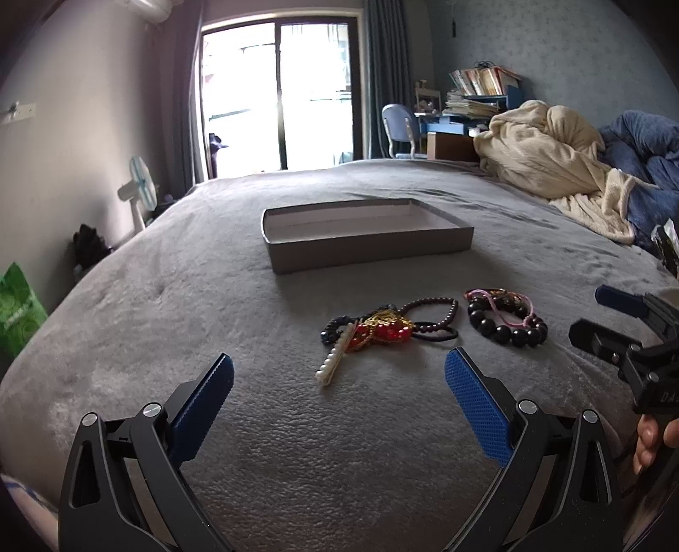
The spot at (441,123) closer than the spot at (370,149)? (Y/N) Y
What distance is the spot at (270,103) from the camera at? 2.33 m
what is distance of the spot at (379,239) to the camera 0.31 m
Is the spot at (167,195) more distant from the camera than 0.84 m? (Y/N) Y
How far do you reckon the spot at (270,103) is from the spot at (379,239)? 2.89 m
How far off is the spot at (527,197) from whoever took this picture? 0.82 m
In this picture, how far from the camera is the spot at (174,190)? 2.14 m
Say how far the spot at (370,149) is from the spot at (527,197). 1.90 m
